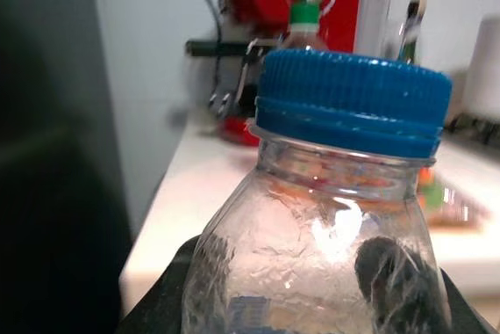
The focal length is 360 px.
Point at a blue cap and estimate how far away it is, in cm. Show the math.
Location: (351, 98)
Edges: (258, 86), (445, 117)
Span in pixels = √((445 - 258)² + (117 - 86)²) = 190 px
Actual span ≈ 3.4 cm
Depth = focal length · actual span / span in pixels = 360 · 3.4 / 190 = 6.4 cm
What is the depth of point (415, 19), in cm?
65.7
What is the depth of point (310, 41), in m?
0.354
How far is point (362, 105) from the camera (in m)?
0.059
